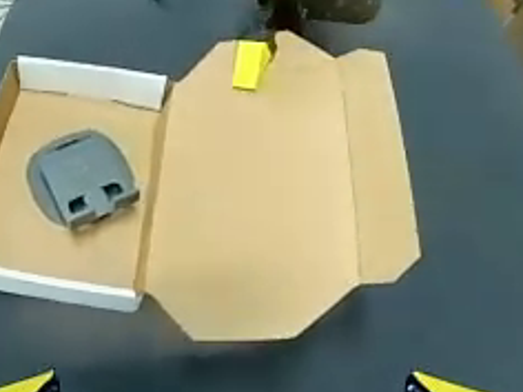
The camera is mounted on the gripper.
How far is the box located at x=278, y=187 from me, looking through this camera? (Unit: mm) Roughly 314 mm
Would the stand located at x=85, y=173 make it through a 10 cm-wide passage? Yes
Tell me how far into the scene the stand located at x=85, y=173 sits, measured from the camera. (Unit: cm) Roughly 35.5 cm
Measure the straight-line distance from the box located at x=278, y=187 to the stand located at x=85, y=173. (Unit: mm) Roughly 154 mm
